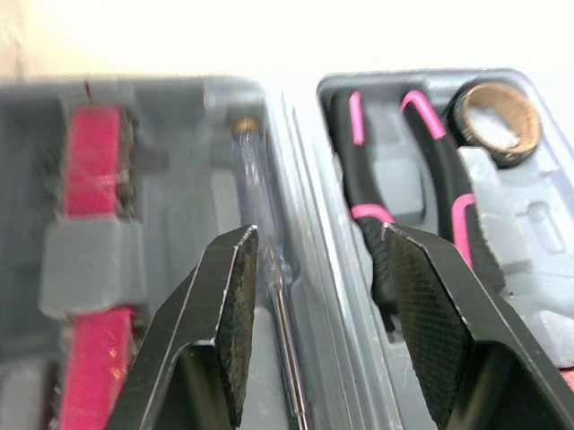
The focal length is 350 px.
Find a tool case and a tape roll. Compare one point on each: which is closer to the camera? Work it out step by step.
Tool case: at (360, 378), depth ~ 10.3 cm
Tape roll: at (499, 98), depth ~ 16.6 cm
Comparison: 10.3 < 16.6
Closer: tool case
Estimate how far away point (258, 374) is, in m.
0.104
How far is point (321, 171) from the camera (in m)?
0.131
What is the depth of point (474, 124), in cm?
15.9
